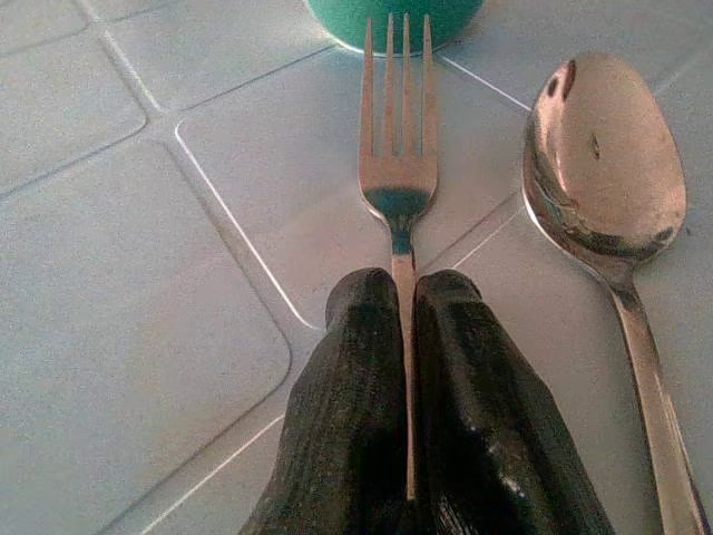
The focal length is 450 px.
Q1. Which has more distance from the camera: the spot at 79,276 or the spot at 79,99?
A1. The spot at 79,99

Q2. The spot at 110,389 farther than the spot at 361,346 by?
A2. 2.4 centimetres

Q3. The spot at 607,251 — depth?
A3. 10.7 centimetres

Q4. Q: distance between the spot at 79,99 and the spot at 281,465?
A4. 16.0 centimetres

